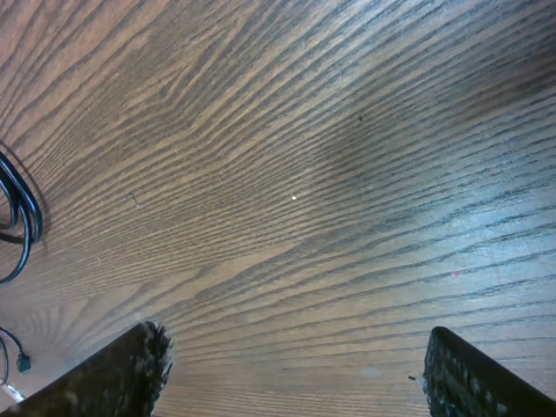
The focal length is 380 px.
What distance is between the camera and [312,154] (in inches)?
5.86

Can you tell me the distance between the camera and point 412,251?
0.498ft

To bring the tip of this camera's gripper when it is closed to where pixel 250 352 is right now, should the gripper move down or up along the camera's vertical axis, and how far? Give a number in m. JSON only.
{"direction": "down", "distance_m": 0.066}

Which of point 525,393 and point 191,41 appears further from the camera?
point 191,41

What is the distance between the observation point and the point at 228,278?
226mm

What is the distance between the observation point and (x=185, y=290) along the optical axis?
258 millimetres

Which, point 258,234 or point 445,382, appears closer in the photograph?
point 445,382

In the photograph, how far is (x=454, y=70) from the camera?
0.108 meters

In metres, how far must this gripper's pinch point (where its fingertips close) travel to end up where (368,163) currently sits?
0.074

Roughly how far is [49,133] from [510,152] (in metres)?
0.240

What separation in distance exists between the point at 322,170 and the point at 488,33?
0.240 ft

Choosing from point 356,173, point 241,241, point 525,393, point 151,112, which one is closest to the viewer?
point 525,393

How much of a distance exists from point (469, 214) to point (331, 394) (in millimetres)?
170

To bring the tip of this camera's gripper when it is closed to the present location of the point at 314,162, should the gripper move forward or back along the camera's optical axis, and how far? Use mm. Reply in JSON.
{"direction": "forward", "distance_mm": 56}

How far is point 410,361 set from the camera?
19.0 centimetres

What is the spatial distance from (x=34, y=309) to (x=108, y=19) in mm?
410

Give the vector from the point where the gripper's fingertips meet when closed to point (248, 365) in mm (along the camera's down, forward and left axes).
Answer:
(81, 183, 27)

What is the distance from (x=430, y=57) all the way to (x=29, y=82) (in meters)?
0.207

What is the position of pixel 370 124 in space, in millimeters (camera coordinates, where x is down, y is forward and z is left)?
(-30, 130, -33)

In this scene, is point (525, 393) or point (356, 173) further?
point (356, 173)

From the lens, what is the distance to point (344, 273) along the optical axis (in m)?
0.177

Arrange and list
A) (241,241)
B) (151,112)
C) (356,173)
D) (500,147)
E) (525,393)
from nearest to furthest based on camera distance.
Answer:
(525,393) → (500,147) → (356,173) → (151,112) → (241,241)

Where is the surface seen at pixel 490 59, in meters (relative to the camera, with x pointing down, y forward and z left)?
(-0.042, 0.102, -0.060)

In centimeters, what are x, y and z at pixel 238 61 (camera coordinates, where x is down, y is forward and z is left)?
(-5.5, 14.1, 1.5)

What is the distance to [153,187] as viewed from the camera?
210 millimetres

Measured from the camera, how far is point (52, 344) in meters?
0.505

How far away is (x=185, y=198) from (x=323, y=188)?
82 millimetres
